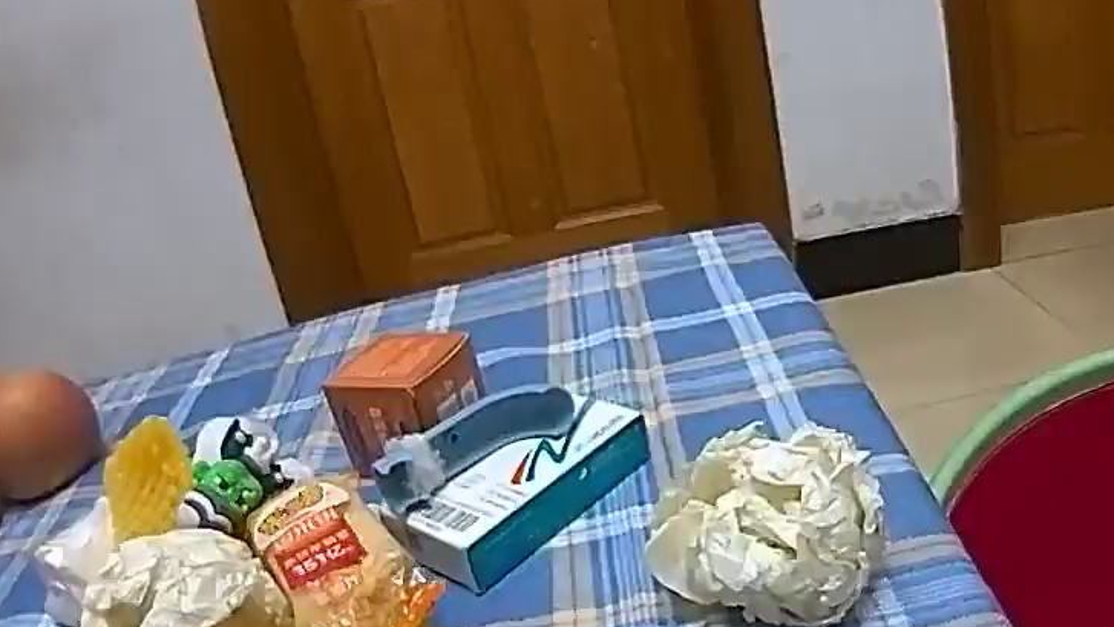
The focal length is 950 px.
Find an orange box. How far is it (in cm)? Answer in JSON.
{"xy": [405, 382], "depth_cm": 34.4}
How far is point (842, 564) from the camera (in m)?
0.235
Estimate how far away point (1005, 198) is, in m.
2.027
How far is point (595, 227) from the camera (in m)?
1.952
